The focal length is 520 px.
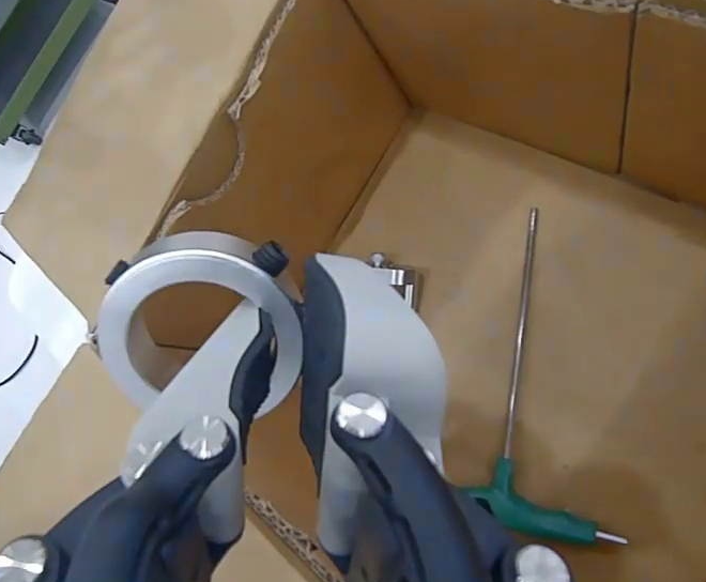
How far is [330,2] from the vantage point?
0.269 m

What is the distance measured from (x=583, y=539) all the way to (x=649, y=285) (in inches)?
5.60

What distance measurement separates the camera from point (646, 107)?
22.5 centimetres

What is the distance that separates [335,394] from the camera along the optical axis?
92mm

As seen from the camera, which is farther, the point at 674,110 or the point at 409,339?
the point at 674,110

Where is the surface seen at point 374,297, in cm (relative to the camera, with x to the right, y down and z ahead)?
(0.4, 0.2, 10.7)

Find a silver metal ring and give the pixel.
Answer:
[117, 324]

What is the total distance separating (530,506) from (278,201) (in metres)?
0.229

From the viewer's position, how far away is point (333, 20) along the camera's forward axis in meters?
0.279

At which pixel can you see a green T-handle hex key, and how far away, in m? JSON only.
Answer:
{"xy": [539, 517], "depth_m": 0.284}

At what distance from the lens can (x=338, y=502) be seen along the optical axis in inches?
3.44

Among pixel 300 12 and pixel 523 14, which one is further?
pixel 300 12

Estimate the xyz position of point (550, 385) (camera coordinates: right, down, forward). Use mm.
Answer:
(113, 55, 306)

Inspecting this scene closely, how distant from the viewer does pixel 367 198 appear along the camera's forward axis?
1.233ft

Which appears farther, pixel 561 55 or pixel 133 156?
pixel 133 156

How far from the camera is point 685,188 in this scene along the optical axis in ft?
0.917

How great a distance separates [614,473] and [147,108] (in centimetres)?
32.3

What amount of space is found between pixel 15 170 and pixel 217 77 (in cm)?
176.7

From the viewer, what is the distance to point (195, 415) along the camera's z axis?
0.295 ft
